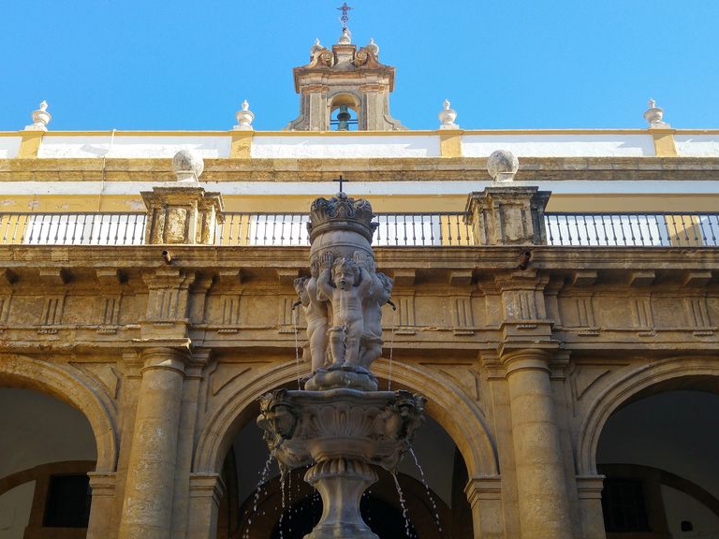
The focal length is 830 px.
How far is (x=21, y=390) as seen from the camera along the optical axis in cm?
1192

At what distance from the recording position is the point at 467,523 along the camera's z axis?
506 inches

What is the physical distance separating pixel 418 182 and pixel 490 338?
198 inches

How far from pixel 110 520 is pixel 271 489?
413 centimetres

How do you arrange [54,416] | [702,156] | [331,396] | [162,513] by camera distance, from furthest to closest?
[702,156]
[54,416]
[162,513]
[331,396]

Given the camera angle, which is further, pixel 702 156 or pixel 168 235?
pixel 702 156

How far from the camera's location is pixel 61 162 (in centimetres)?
1449

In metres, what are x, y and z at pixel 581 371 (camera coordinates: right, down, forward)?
(2.68, 1.23, 10.13)

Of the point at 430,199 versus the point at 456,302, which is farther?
the point at 430,199

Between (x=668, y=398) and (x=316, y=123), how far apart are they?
941cm

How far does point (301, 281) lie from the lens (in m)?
6.81

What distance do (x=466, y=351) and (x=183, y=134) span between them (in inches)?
307

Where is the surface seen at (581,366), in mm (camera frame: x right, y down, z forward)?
(2692, 1175, 10161)

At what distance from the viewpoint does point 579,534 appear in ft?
29.7

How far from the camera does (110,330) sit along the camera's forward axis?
10.1 m

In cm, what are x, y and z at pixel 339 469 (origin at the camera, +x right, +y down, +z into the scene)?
(-14, 137, 566)

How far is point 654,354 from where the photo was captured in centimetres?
1013

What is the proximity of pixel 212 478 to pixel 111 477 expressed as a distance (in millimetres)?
1143

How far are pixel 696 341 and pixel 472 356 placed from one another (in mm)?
2683

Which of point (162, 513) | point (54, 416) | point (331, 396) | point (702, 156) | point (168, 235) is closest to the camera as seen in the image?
point (331, 396)

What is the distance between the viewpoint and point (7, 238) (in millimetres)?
11166

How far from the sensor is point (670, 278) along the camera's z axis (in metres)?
10.4

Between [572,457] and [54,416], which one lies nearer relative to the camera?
[572,457]
